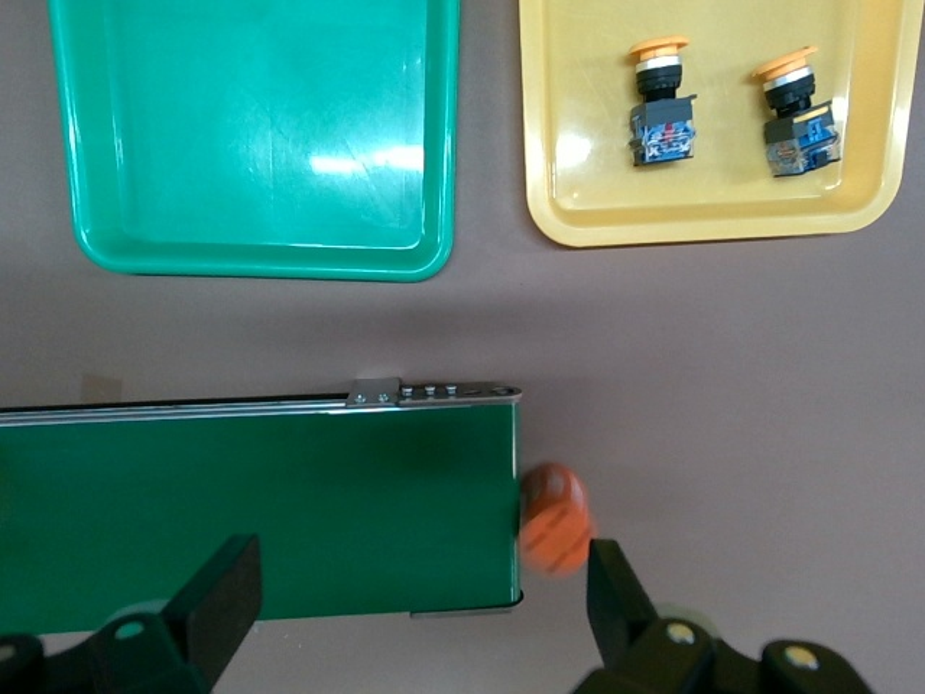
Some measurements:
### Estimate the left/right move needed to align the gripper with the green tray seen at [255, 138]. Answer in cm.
left: 13.3

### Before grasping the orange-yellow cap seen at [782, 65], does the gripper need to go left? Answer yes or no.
No.

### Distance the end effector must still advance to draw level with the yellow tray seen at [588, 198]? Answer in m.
0.257

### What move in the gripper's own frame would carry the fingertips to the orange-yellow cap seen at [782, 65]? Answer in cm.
right: 22.3; up: 22.3; forward: 22.9

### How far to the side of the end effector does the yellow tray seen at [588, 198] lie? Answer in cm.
right: 10.2

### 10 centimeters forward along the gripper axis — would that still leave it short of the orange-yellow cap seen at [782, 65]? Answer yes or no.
Yes.

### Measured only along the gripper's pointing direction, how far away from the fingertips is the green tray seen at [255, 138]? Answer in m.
0.244

